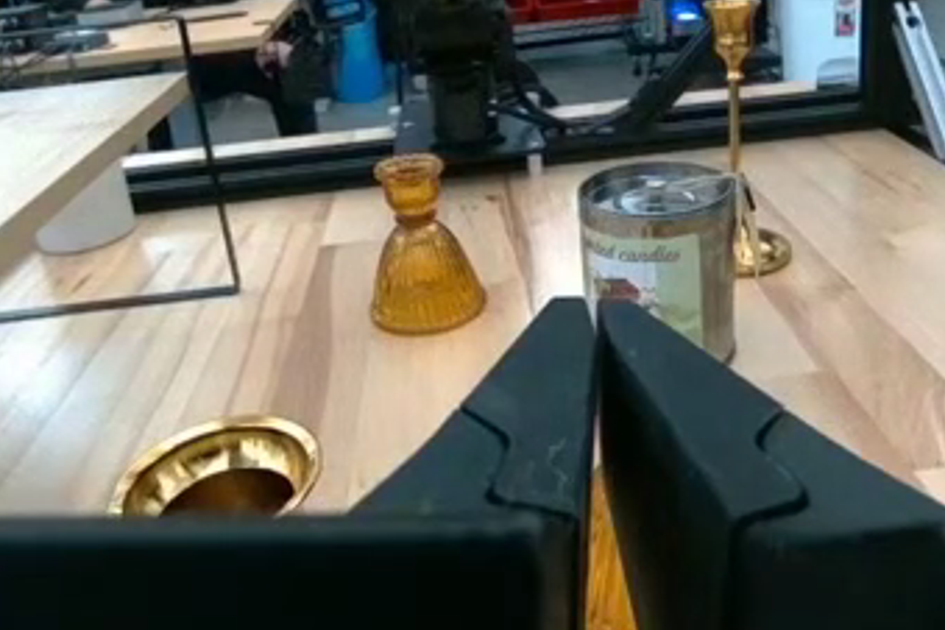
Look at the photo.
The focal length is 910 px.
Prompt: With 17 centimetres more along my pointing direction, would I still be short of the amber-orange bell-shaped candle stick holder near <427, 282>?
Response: yes

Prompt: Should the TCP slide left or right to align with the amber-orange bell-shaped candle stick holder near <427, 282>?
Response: left

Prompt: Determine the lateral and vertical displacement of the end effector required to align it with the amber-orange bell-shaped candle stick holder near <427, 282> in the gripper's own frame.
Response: 5.9 centimetres left, 16.8 centimetres down

